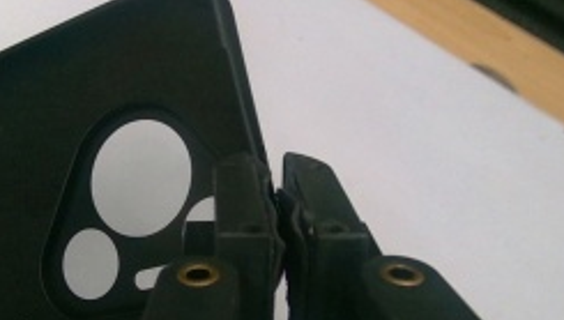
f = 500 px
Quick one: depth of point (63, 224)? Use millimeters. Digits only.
102
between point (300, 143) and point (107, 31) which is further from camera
point (300, 143)
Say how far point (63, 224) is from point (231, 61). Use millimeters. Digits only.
50
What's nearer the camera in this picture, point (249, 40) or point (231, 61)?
point (231, 61)
